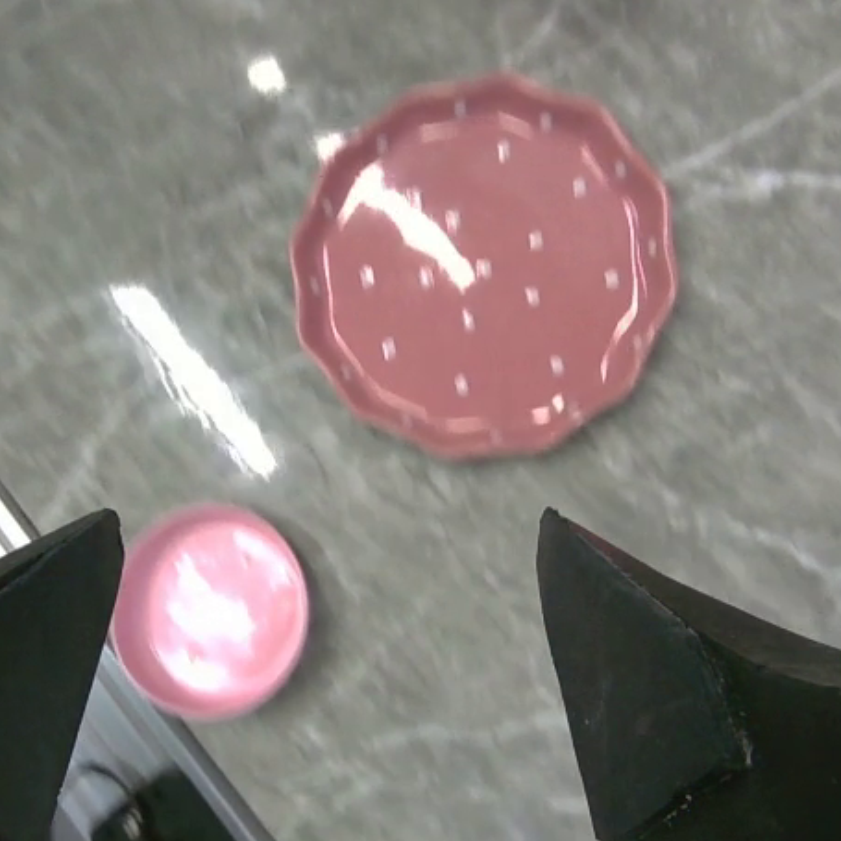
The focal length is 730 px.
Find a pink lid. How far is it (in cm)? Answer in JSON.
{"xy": [211, 609], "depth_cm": 41.3}
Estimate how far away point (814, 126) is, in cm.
36.3
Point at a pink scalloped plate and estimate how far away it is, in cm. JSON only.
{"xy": [481, 244], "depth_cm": 38.6}
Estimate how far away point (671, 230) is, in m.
0.355
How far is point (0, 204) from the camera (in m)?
0.454
